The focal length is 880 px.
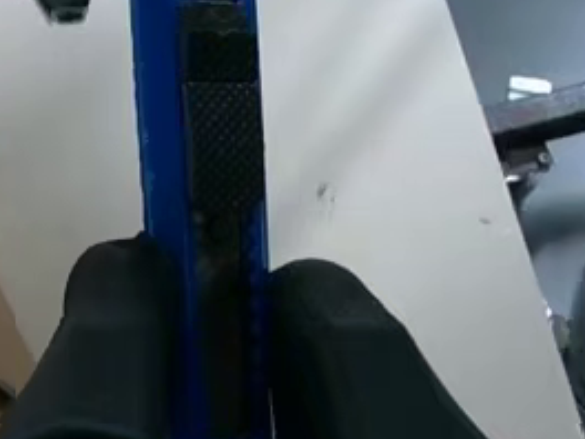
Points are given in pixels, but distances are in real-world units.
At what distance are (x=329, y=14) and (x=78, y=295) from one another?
0.14 meters

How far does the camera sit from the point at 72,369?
6.8 cm

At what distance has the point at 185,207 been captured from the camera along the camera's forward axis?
91 millimetres

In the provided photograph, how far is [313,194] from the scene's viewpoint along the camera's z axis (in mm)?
178

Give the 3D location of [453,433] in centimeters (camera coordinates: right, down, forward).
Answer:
(1.2, 1.6, 6.8)

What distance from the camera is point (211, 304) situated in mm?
90

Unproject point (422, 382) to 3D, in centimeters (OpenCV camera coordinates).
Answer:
(1.0, 1.3, 7.2)

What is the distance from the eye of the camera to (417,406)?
0.07 m

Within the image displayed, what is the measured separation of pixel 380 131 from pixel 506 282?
4.1cm

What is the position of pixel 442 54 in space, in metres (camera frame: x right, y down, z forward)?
(0.031, -0.035, 0.194)

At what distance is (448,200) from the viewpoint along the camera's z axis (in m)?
0.17

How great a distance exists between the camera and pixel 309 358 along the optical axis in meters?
0.07

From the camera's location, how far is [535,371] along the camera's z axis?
15.4cm

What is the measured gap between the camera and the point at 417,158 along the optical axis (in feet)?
0.59
